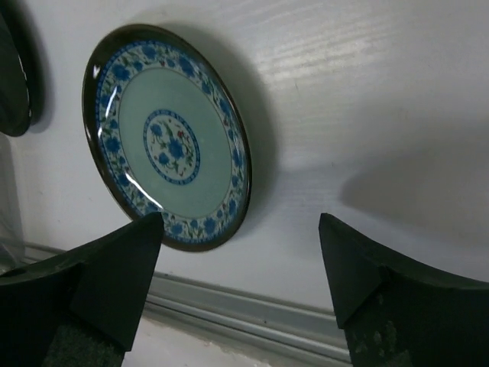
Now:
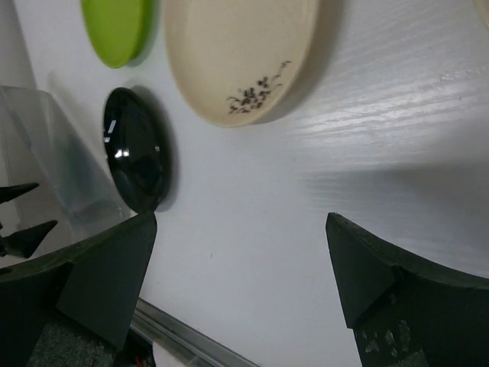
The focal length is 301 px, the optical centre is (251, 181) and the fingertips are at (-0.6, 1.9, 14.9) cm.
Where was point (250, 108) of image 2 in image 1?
out of view
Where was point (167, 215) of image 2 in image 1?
[46, 137]
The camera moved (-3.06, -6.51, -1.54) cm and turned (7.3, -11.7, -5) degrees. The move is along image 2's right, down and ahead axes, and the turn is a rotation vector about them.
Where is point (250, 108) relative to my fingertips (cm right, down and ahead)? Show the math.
Match in image 1: out of view, so can't triangulate
Depth by eye: about 21.2 cm
Right of the camera = (x - centre x) * depth / focal length = (250 - 251) * 21.2 / 301 = -0.1 cm
Down from the camera = (y - centre y) * depth / focal length = (108 - 181) * 21.2 / 301 = -5.1 cm
Offset = (right, down, depth) - fingertips = (-0.1, -5.1, 21.2) - (-0.6, 1.9, 14.9) = (0.5, -7.0, 6.3) cm
Between the fingers? no
